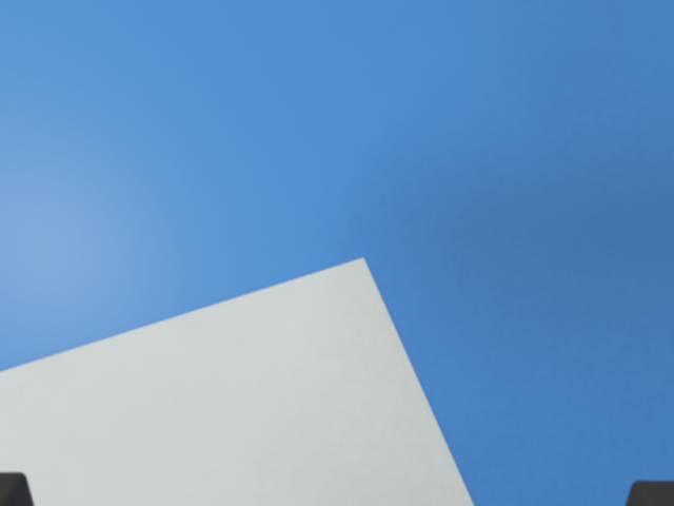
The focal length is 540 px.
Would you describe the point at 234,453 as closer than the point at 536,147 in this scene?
Yes

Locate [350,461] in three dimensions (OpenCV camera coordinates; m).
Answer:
(0.006, 0.092, 0.238)

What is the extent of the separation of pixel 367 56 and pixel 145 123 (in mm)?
145

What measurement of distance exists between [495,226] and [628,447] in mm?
127

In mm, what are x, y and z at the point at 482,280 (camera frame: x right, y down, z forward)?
(78, 15, 286)

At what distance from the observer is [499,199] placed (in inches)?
12.19

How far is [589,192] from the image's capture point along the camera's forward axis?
319mm

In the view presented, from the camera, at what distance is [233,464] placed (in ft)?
0.761

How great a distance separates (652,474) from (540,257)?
0.116 m

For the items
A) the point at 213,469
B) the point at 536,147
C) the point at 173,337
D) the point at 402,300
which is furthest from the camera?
the point at 536,147

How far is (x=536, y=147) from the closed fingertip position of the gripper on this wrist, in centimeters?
28.4

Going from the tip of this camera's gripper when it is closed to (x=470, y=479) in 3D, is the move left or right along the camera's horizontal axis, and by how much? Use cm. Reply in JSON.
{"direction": "right", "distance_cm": 6.1}

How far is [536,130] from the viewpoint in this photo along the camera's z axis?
0.336m

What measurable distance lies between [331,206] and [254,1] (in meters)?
0.162

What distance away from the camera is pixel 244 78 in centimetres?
32.7

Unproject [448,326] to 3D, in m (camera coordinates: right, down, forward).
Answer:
(0.056, 0.037, 0.272)

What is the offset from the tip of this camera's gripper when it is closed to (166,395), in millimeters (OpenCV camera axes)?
(-75, 18, 141)

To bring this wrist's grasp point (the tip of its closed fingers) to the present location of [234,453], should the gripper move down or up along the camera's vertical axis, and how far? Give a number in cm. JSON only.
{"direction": "down", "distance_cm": 4.2}

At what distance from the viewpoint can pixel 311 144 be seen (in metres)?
0.311

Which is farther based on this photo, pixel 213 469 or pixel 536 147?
pixel 536 147

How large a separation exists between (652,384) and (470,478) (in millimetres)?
109

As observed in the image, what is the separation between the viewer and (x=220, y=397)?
0.243 meters

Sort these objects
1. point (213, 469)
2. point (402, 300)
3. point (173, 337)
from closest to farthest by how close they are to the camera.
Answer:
point (213, 469) → point (173, 337) → point (402, 300)

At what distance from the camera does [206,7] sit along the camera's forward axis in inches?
13.76

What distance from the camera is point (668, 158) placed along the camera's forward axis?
0.338 meters

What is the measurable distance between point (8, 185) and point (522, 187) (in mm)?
282
